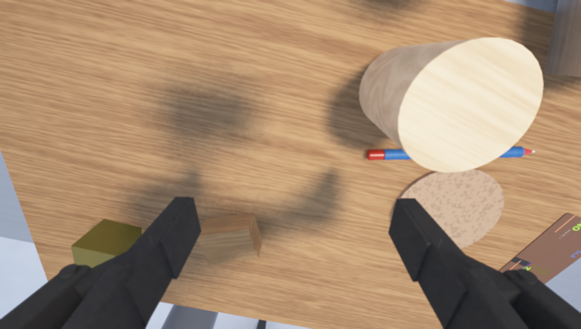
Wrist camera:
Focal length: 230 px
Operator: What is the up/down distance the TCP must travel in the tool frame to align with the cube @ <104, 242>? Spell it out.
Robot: Three inches down.
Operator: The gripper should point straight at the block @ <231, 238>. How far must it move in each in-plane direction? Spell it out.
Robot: Two inches to the left, three inches down.
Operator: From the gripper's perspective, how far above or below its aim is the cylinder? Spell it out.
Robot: Two inches up.
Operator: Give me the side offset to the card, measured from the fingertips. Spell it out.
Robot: Ten inches to the right.
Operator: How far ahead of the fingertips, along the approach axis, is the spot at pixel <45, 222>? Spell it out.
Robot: Three inches.
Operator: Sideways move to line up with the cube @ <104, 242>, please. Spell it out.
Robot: Seven inches to the left.
